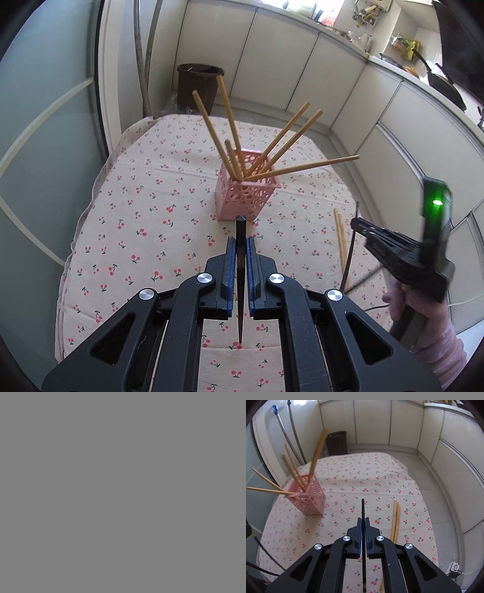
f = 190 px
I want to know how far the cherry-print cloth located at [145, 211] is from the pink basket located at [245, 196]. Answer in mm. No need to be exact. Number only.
170
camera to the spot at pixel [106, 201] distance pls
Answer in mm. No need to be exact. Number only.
269
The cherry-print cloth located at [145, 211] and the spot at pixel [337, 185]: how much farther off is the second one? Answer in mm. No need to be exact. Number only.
200
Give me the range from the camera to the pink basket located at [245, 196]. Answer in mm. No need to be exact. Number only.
267
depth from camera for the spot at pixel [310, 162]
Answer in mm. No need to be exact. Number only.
500
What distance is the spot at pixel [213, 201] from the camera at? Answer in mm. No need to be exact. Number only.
337
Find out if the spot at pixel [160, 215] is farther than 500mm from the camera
No.
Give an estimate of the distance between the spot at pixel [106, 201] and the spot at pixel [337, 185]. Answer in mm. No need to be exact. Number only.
559
